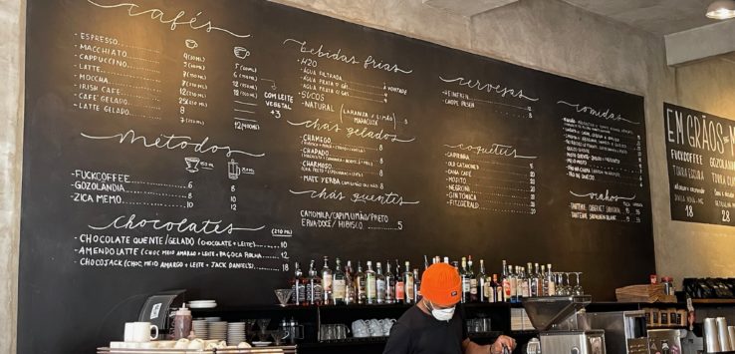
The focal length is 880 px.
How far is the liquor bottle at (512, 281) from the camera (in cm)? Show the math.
Opposite edges: (510, 264), (514, 302)
Actual size ≈ 26.9 cm
Size in pixels = sqrt((514 - 510)^2 + (302 - 264)^2) = 38 px
Depth = focal length * actual size / size in pixels = 880 * 26.9 / 38 = 622.9 cm
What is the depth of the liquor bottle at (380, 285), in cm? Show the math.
Opposite edges: (380, 261), (381, 303)
Actual size ≈ 25.6 cm
Size in pixels = sqrt((381 - 380)^2 + (303 - 261)^2) = 42 px
Depth = focal length * actual size / size in pixels = 880 * 25.6 / 42 = 536.4 cm
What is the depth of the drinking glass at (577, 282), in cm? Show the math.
Opposite edges: (576, 271), (579, 295)
Actual size ≈ 19.1 cm
Size in pixels = sqrt((579 - 576)^2 + (295 - 271)^2) = 24 px
Depth = focal length * actual size / size in pixels = 880 * 19.1 / 24 = 700.3 cm
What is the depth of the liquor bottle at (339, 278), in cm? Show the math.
Opposite edges: (339, 258), (339, 304)
Actual size ≈ 26.9 cm
Size in pixels = 304 - 258 = 46 px
Depth = focal length * actual size / size in pixels = 880 * 26.9 / 46 = 514.6 cm
